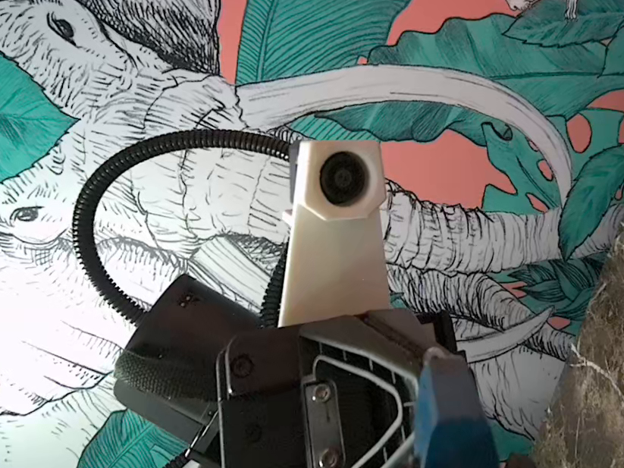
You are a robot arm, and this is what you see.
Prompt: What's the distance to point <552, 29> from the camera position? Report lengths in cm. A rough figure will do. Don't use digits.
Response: fifty-nine centimetres

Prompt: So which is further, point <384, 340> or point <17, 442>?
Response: point <17, 442>

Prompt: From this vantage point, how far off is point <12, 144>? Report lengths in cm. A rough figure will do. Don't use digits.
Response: seventy-six centimetres

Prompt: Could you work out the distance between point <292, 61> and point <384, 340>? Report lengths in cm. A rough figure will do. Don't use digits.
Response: fifty-five centimetres

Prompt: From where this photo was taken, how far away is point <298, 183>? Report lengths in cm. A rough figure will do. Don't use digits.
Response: twenty-three centimetres

